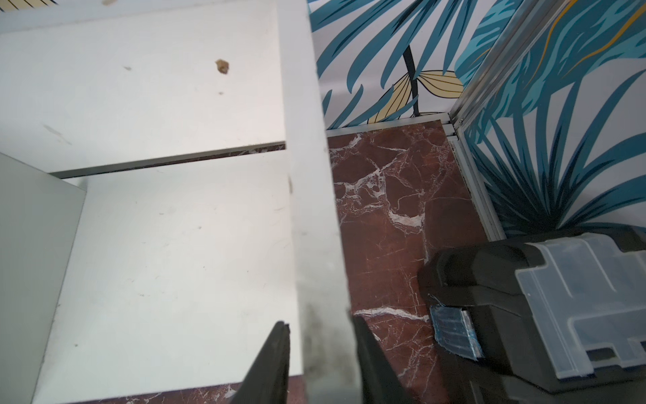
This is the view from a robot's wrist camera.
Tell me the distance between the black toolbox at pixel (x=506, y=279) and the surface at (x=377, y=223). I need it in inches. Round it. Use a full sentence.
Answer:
As the crow flies, the black toolbox at pixel (x=506, y=279) to the surface at (x=377, y=223) is 9 in.
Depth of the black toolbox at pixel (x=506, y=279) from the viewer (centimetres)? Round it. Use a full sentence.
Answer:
The camera sees the black toolbox at pixel (x=506, y=279) at a depth of 22 cm.
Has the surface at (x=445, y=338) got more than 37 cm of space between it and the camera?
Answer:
No
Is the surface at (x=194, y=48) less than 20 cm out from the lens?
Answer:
Yes
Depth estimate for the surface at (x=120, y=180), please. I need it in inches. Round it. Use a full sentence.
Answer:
From the lens, the surface at (x=120, y=180) is about 7 in away.
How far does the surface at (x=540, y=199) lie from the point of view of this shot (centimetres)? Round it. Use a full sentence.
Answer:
Seen from the camera, the surface at (x=540, y=199) lies at a depth of 37 cm.
